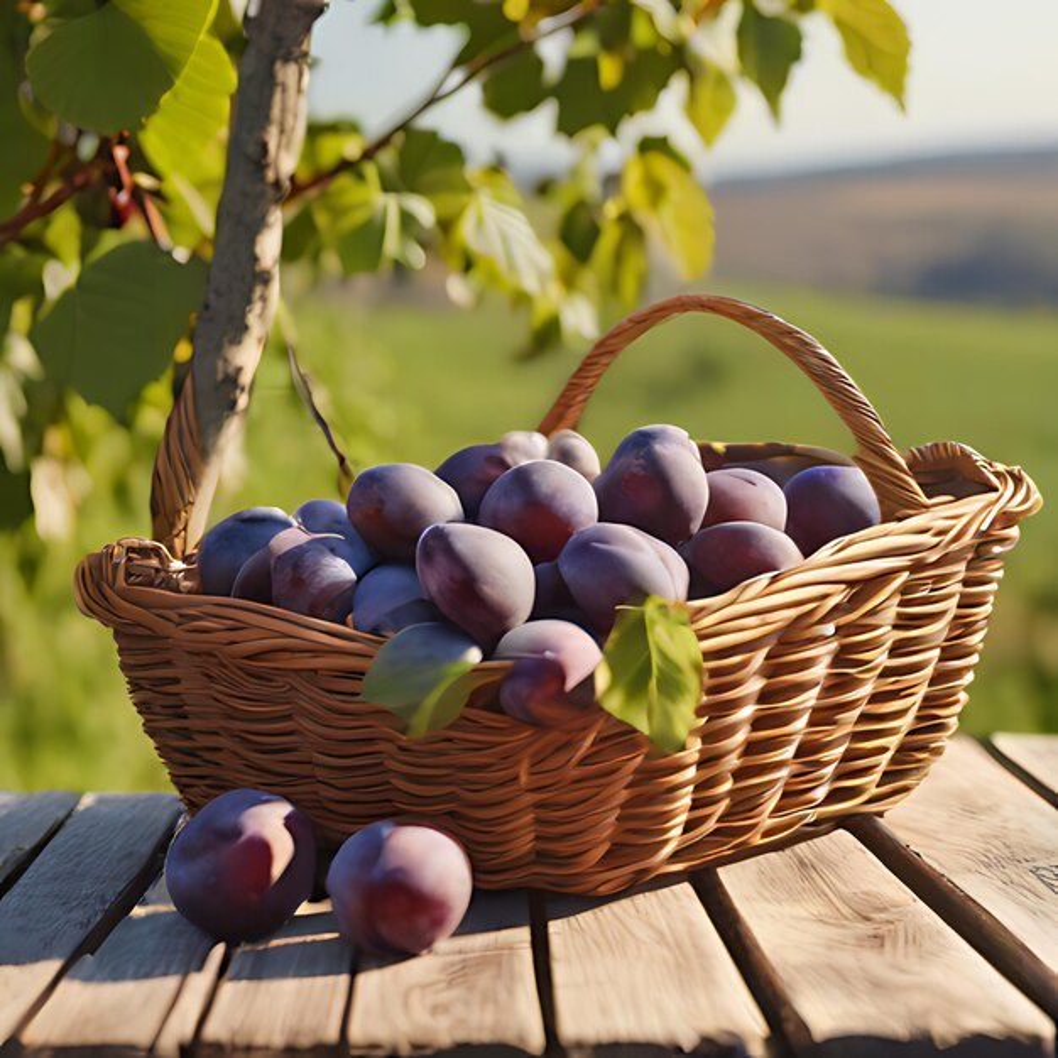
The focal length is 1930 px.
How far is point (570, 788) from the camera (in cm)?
66.5
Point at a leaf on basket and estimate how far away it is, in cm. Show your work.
Location: (653, 671)
Edge pixels: (648, 597), (663, 751)
Span in the image = √((663 - 648)² + (751 - 597)²) = 155 px
True span ≈ 5.0 cm
Distance = focal length · true span / span in the image = 1930 · 5.0 / 155 = 62.3 cm
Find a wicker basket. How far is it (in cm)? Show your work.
Location: (597, 790)
Edge pixels: (144, 722), (982, 634)
Span in the image = √((982 - 144)² + (722 - 634)²) = 843 px
True span ≈ 30.4 cm
Distance = focal length · true span / span in the image = 1930 · 30.4 / 843 = 69.6 cm
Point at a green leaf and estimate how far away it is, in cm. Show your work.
Location: (119, 323)
Edge pixels: (59, 384), (193, 259)
Span in the image = √((193 - 59)² + (384 - 259)²) = 183 px
True span ≈ 7.3 cm
Distance = focal length · true span / span in the image = 1930 · 7.3 / 183 = 77.0 cm
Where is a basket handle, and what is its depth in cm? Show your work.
Location: (790, 345)
Edge pixels: (604, 335), (928, 501)
Span in the image = √((928 - 604)² + (501 - 335)²) = 364 px
True span ≈ 14.2 cm
Distance = focal length · true span / span in the image = 1930 · 14.2 / 364 = 75.3 cm
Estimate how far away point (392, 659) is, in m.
0.63
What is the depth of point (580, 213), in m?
1.01
